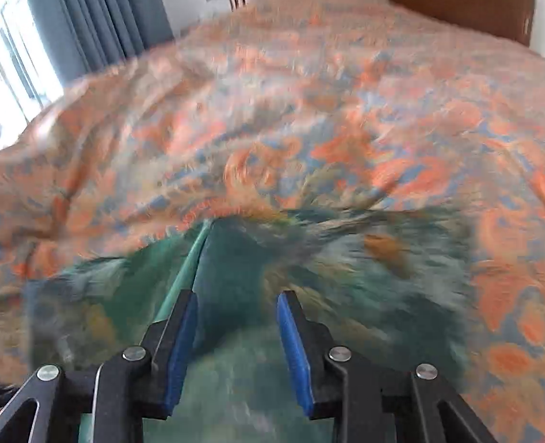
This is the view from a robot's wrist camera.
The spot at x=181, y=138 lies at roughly 40.3 cm from the camera.
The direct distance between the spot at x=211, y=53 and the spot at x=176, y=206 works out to 68.8 cm.
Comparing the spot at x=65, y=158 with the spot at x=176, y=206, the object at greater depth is the spot at x=65, y=158.
